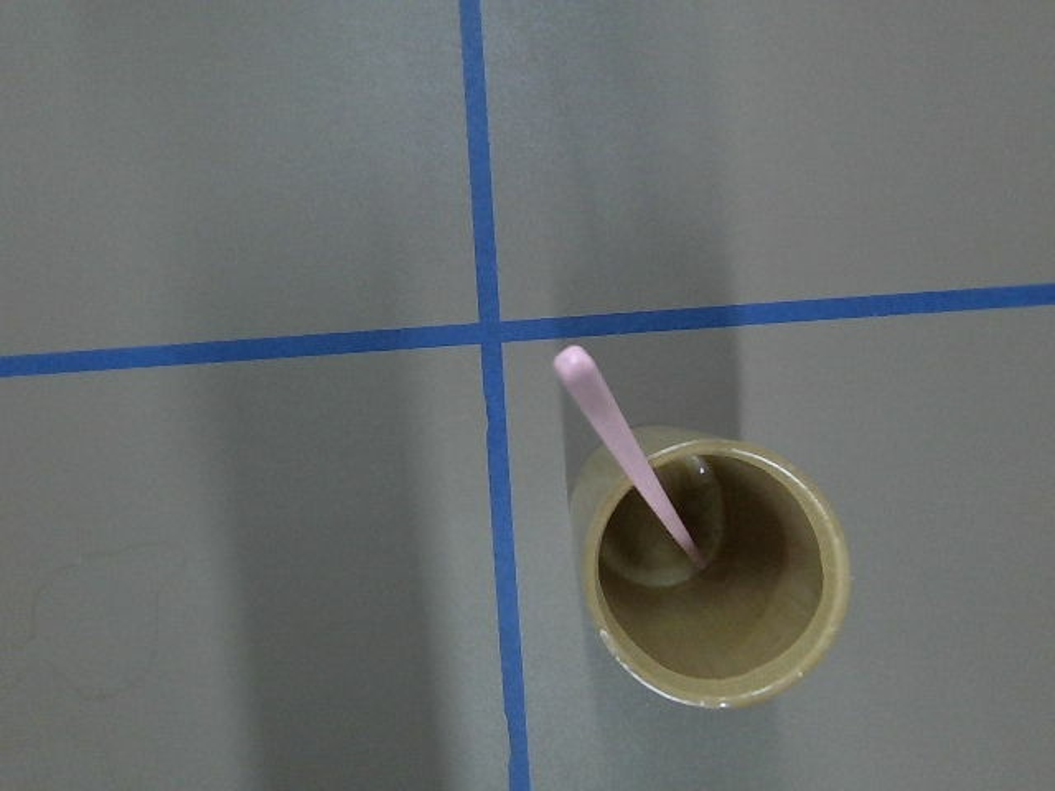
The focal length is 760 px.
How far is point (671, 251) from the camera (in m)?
0.36
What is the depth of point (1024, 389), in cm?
35.5
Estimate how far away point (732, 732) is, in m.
0.36
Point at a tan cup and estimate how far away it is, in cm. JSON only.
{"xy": [722, 635], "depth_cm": 27.4}
